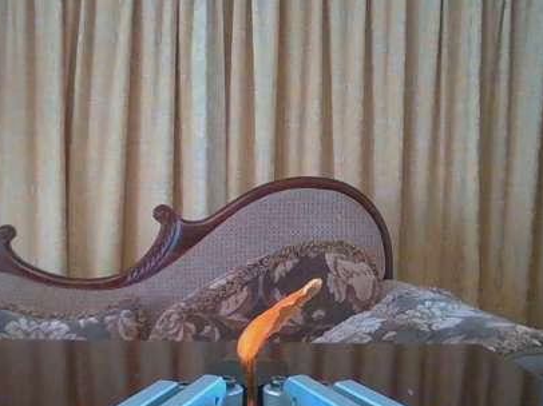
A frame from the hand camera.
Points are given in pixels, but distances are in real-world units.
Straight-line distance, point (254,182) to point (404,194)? 2.3 ft
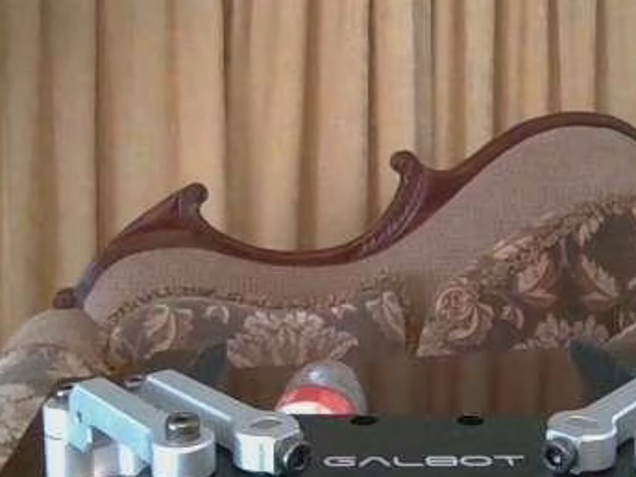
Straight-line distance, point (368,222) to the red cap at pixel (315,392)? 6.4 ft
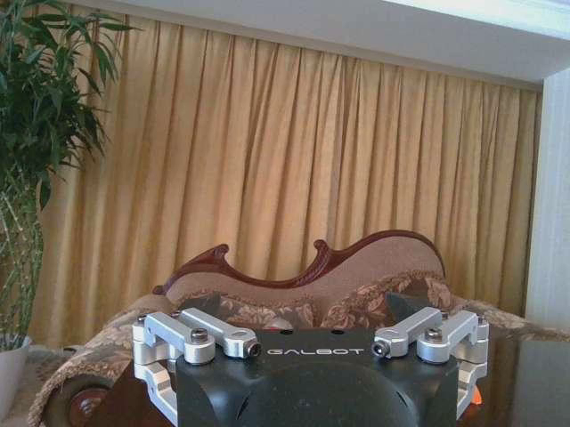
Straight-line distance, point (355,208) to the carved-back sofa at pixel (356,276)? 2.5 ft
